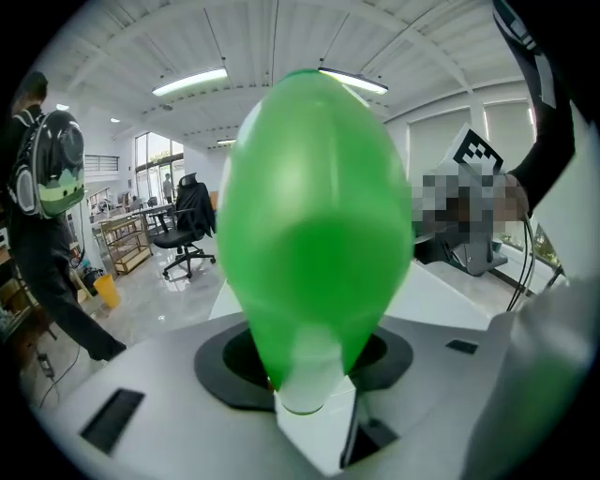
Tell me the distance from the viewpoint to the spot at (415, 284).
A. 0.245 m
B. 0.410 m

B. 0.410 m

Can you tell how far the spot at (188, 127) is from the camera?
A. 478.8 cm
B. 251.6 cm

B. 251.6 cm

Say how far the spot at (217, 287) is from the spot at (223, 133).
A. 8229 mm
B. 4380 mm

B. 4380 mm

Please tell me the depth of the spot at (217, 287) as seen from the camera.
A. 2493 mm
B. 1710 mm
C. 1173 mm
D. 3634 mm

C. 1173 mm

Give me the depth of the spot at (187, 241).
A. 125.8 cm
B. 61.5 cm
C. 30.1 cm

A. 125.8 cm

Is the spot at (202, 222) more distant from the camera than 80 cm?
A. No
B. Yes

B. Yes

